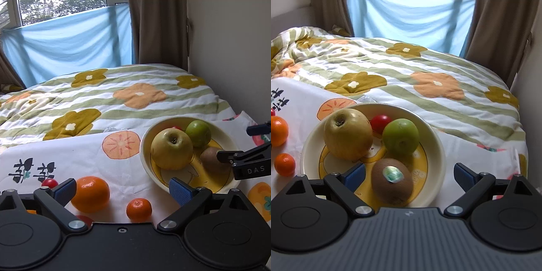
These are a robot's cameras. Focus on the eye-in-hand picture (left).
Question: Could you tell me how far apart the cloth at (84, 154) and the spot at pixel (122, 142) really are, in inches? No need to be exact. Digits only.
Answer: 3

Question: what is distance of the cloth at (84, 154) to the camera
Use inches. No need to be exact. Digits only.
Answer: 12

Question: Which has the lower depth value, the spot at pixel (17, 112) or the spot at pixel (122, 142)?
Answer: spot at pixel (122, 142)

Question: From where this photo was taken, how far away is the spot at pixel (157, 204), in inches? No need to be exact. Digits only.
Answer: 9

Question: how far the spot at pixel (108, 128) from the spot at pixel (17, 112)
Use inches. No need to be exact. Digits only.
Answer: 27

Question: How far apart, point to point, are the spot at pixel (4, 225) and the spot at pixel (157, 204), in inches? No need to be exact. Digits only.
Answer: 8

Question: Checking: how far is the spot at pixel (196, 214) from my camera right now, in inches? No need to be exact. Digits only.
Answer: 3

